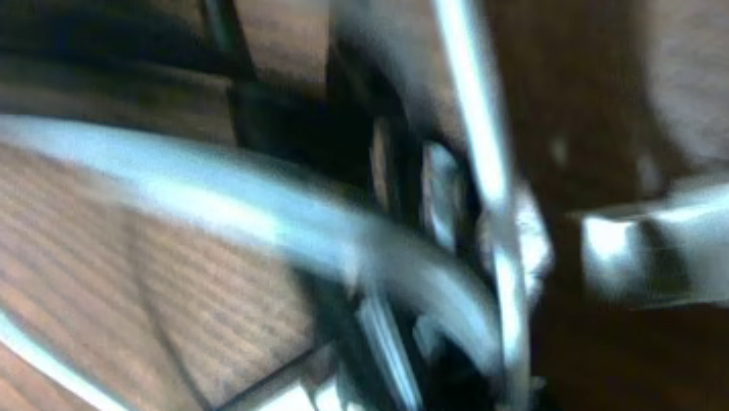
Which lies at a shorter distance from the camera: the point at column 154, row 11 or the point at column 84, row 385? Reply in plain English.
Answer:
That would be the point at column 154, row 11.
please estimate depth for the point at column 427, row 84
Reply in plain English.
Answer:
I'd say 9.2 cm.
farther from camera: the point at column 164, row 297 or the point at column 442, row 5? Reply in plain English.
Answer:
the point at column 164, row 297
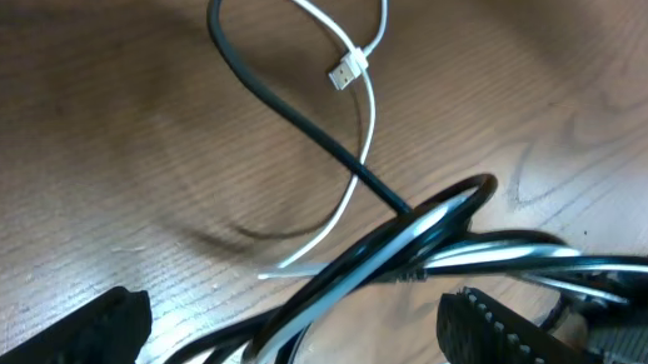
Which lies at a shorter distance from the camera: the point at column 393, row 295 or the point at column 36, row 227? Reply in plain English.
Answer:
That would be the point at column 36, row 227.
please estimate depth for the point at column 407, row 182
Reply in plain English.
Answer:
I'd say 27.3 cm.
farther from camera: the point at column 480, row 35 or the point at column 287, row 257? Reply in plain English.
Answer:
the point at column 480, row 35
